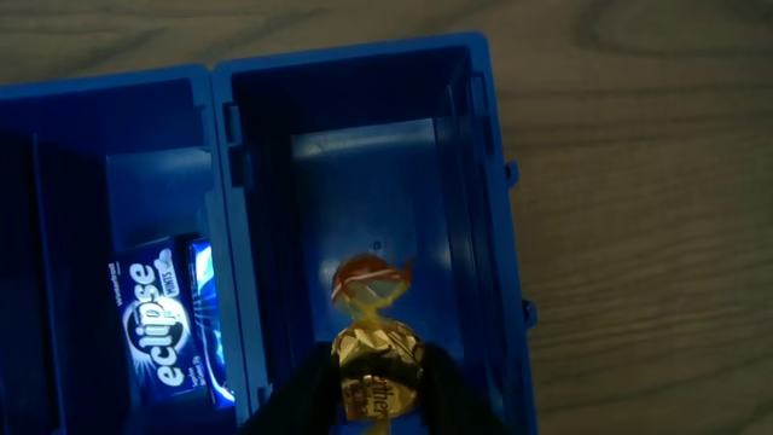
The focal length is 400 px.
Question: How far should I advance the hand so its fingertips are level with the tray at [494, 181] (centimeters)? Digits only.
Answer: 5.8

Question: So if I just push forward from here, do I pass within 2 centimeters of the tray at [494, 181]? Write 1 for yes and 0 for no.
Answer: 0

